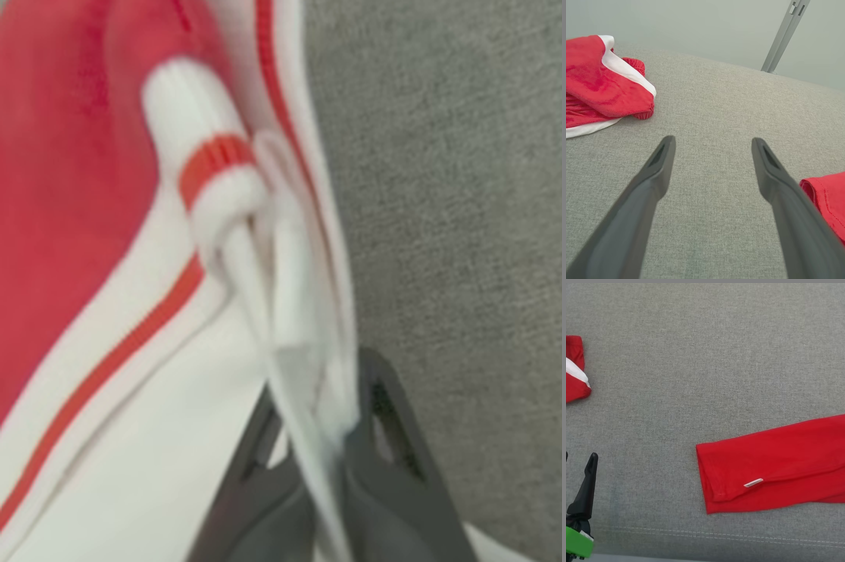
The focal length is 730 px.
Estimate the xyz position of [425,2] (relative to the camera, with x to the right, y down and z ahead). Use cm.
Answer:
(2.7, -5.3, 13.8)

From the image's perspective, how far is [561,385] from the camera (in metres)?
0.125

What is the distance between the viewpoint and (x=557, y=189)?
0.418 ft

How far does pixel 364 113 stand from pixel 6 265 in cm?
8.1

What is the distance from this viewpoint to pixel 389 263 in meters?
0.137

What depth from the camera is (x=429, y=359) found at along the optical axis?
134 mm

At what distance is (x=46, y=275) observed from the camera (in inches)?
5.94

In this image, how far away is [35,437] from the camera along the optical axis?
140 mm

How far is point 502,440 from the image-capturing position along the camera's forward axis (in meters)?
0.128

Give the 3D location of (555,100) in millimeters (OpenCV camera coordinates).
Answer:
(49, -32, 129)

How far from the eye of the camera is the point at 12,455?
14.2cm

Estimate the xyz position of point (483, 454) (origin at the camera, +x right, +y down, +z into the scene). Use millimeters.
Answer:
(37, 31, 129)

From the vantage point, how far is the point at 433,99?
0.136m
